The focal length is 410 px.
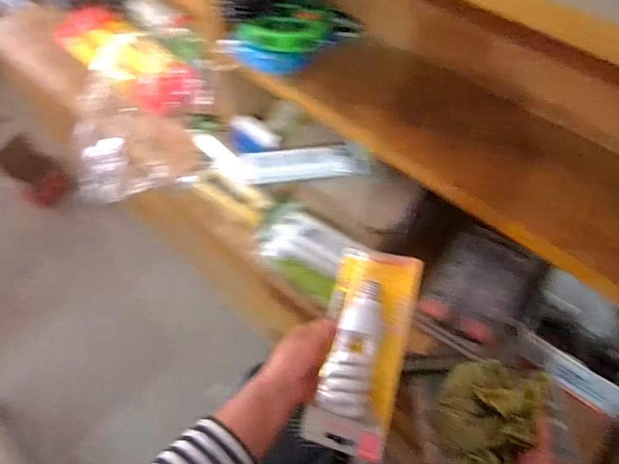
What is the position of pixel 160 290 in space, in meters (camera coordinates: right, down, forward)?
(-0.568, 0.228, 1.519)

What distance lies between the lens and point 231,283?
1386 millimetres

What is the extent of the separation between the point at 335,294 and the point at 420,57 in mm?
549

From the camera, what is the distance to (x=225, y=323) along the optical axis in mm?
1351

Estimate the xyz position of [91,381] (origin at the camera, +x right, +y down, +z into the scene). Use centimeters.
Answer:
(-74.8, 51.6, 133.7)

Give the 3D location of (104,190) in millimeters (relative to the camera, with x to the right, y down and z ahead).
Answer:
(-519, -99, 1036)

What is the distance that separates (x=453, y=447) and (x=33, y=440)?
1.356 m

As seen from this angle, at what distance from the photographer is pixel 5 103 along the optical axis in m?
1.933

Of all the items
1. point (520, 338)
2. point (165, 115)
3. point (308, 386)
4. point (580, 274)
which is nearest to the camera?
point (308, 386)

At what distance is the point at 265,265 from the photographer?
87.8 cm

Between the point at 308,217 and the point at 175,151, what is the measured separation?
47.2 centimetres

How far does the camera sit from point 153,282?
1544 mm

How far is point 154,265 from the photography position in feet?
5.144

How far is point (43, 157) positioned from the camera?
1.784 metres

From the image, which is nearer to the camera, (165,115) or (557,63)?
(557,63)

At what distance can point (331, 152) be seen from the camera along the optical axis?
858 mm

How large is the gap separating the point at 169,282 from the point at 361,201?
965mm

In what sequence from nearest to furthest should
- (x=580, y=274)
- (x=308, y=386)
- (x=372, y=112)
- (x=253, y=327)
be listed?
(x=308, y=386), (x=580, y=274), (x=372, y=112), (x=253, y=327)

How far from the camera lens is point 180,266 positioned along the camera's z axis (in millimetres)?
1514

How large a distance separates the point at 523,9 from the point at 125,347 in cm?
145.1

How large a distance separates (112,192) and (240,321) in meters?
0.588

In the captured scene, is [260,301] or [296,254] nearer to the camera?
[296,254]

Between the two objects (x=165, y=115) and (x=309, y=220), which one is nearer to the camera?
(x=309, y=220)
